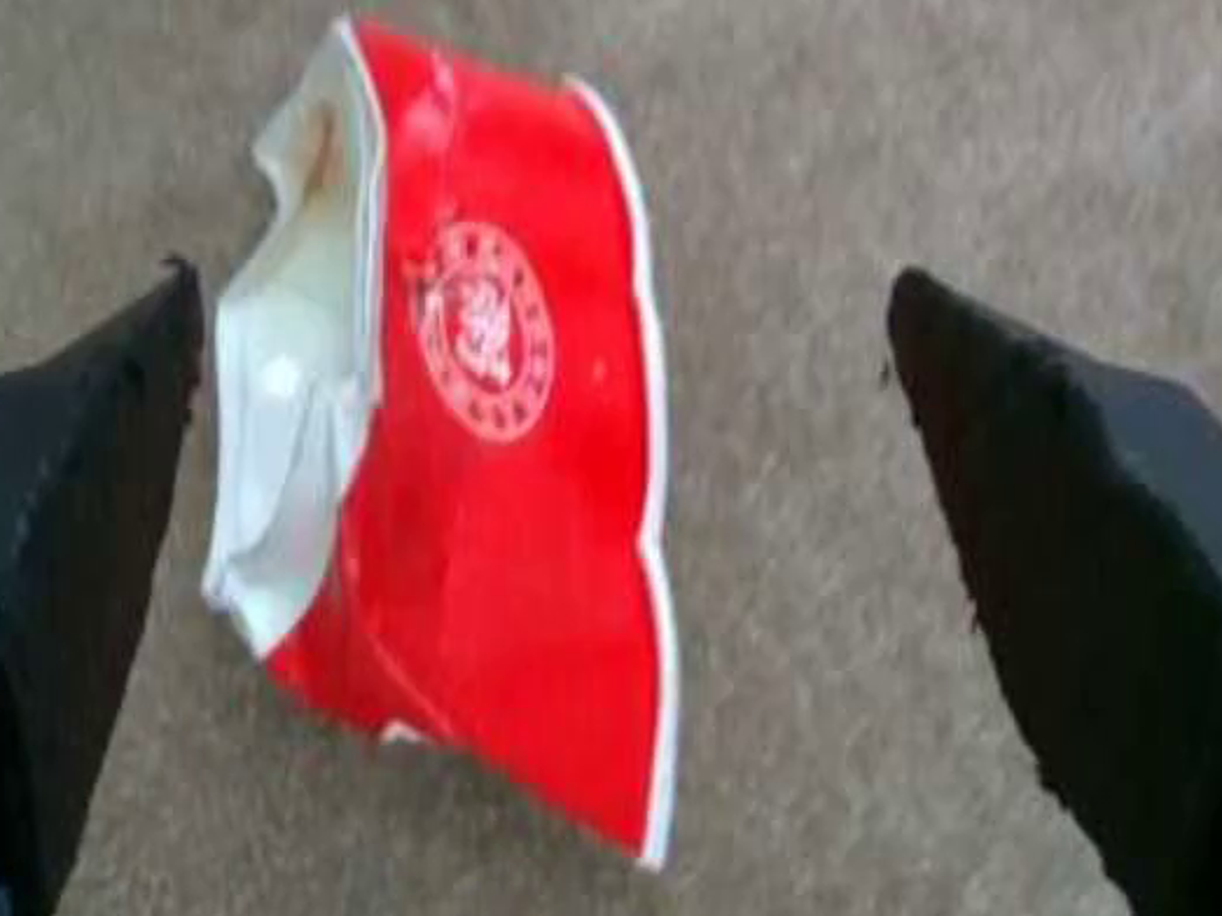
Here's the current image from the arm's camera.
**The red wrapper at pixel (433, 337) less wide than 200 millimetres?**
Yes

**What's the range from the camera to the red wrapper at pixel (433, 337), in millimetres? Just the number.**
241

